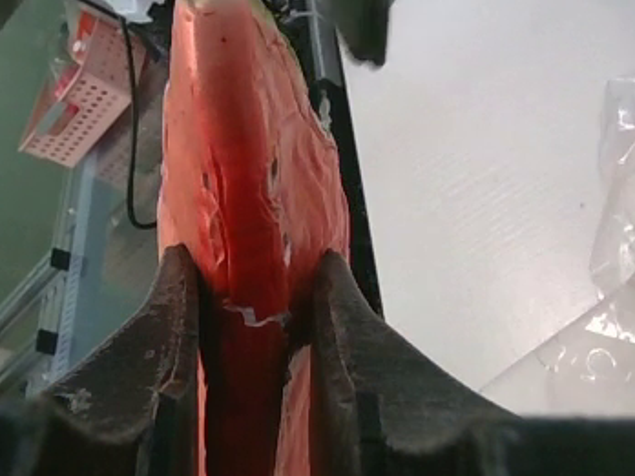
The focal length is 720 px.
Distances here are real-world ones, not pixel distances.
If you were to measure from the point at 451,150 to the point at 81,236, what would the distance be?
2.050 ft

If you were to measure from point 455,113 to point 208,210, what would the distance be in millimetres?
374

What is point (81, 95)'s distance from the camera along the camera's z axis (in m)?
0.917

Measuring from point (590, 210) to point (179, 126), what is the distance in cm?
29.7

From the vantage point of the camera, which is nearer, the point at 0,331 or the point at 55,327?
the point at 55,327

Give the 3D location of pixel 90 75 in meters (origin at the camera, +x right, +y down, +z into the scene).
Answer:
(-0.294, -0.210, 0.892)

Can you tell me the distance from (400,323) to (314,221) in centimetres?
32.3

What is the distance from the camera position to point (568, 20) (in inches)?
16.43

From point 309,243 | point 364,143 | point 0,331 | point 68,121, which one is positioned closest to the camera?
point 309,243

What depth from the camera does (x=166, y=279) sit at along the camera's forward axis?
117 millimetres

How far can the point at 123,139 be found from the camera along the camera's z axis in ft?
3.212

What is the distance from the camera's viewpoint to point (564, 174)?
1.264ft

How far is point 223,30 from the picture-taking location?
105mm

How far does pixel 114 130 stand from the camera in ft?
3.249

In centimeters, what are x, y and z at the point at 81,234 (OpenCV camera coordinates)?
(-31.6, -0.5, 93.7)

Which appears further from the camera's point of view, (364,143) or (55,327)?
(55,327)

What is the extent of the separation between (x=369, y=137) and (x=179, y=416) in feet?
1.542

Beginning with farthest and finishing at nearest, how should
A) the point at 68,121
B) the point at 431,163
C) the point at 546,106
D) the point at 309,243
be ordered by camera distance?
the point at 68,121 > the point at 431,163 > the point at 546,106 > the point at 309,243

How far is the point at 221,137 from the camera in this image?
0.109 meters

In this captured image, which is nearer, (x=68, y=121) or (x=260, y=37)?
(x=260, y=37)

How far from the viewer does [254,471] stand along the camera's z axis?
0.373ft

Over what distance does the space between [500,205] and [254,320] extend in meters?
0.320

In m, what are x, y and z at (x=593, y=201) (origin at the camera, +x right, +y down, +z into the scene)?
(0.139, -0.019, 0.367)
